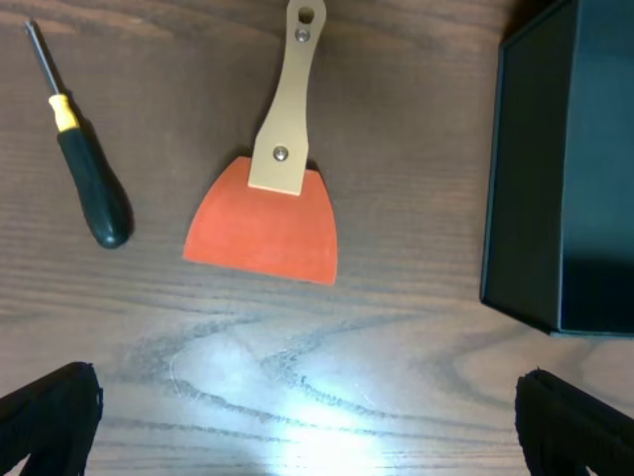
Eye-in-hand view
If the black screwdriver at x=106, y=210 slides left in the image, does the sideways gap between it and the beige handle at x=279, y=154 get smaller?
no

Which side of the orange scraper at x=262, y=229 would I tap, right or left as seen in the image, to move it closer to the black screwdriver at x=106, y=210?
right

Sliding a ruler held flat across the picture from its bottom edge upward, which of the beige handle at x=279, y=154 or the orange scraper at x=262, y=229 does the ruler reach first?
the orange scraper

